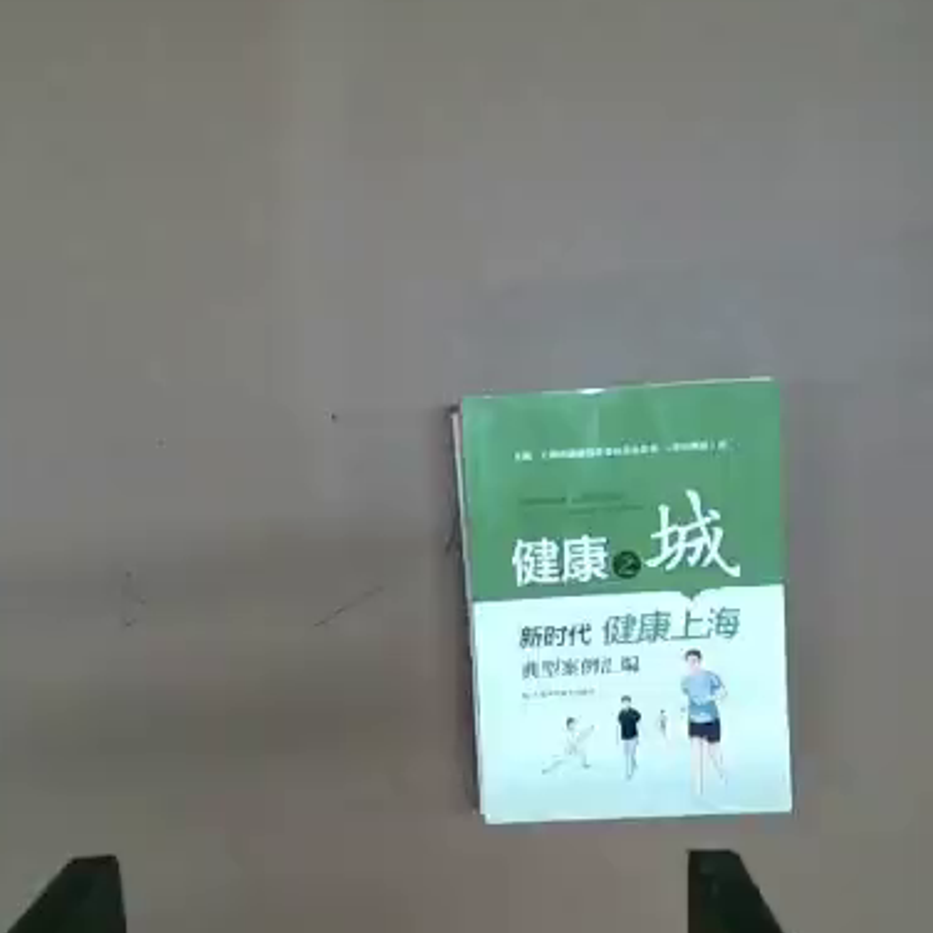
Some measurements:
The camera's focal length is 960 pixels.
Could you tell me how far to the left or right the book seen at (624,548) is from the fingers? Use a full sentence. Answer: The lateral move that lines the hand up with the book seen at (624,548) is 94mm to the right.
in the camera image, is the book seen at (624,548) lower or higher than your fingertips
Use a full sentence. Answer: In the camera image, the book seen at (624,548) appears higher than the fingertips.
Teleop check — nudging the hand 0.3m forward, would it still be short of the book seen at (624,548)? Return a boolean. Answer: true
